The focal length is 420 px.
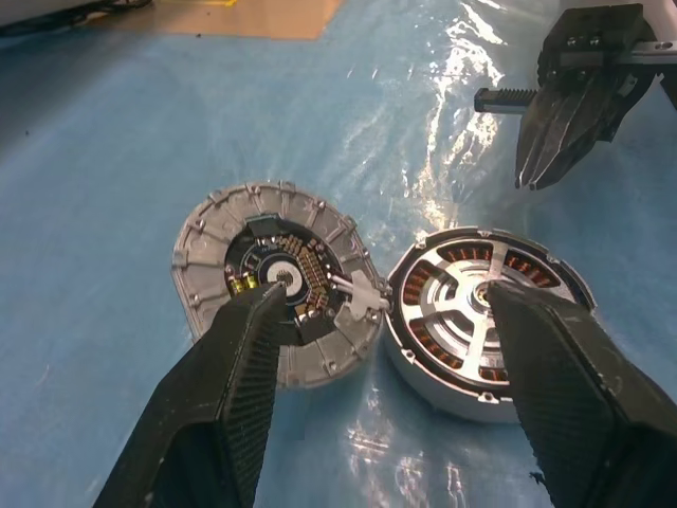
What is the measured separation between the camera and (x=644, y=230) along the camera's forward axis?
0.251 m

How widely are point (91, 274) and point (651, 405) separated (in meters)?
0.277

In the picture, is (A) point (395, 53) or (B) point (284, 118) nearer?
(B) point (284, 118)

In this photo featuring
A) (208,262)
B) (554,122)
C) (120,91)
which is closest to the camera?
(208,262)

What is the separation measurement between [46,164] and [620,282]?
417 millimetres

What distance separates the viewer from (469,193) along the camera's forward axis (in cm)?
27.9

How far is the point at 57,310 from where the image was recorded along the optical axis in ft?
0.769

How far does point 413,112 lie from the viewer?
34.8cm

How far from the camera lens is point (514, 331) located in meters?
0.092

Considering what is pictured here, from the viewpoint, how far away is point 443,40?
0.433 meters

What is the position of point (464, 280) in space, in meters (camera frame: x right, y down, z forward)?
(0.057, 0.011, 0.198)

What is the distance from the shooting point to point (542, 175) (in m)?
0.180

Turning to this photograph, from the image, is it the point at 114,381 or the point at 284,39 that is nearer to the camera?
the point at 114,381

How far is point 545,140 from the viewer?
188 millimetres

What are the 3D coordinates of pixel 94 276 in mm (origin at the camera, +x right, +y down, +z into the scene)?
(-154, 11, 250)

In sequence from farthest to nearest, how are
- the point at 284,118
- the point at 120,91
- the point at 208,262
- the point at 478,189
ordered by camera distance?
the point at 120,91 > the point at 284,118 > the point at 478,189 > the point at 208,262

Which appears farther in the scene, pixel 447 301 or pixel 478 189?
pixel 478 189

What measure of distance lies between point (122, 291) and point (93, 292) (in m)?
0.018

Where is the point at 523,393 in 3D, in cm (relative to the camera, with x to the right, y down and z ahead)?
(3.9, 2.9, 9.0)

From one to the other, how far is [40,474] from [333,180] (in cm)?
22.9

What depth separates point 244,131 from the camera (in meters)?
0.343

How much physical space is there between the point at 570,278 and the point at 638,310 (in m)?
0.056

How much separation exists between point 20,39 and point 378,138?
49.8cm
